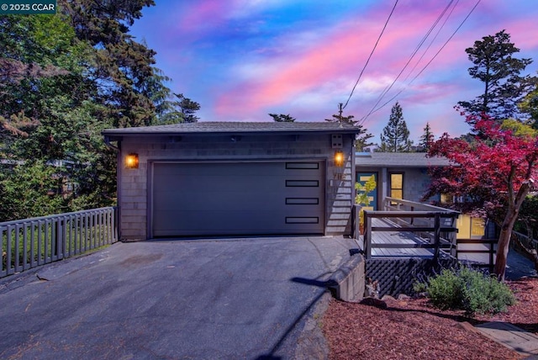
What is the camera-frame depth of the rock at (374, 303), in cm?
386.7
